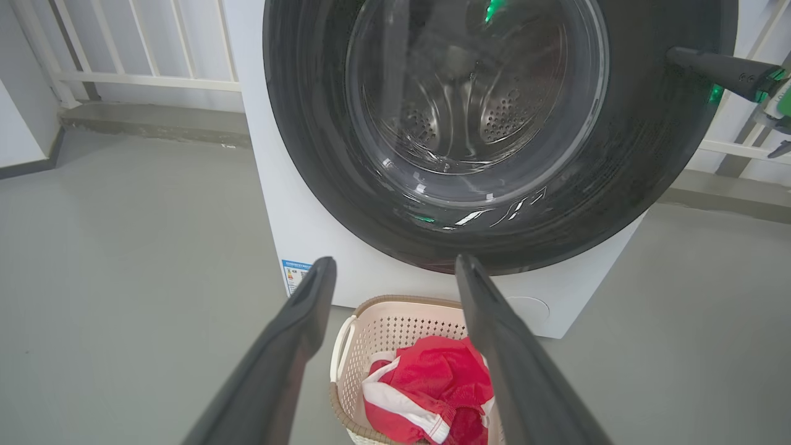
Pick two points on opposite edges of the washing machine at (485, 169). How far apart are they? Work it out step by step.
Real size ≈ 56.9 cm
Opposite edges: (258, 169), (681, 169)
Apparent size = 681 − 258 = 423 px
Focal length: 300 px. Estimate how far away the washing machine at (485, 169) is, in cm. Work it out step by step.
Distance = focal length × real size / apparent size = 300 × 56.9 / 423 = 40.4 cm
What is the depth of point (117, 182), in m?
1.062
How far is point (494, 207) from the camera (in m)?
0.441
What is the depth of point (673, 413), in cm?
53.5
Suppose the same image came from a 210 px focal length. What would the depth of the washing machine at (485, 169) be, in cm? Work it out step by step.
Distance = focal length × real size / apparent size = 210 × 56.9 / 423 = 28.2 cm
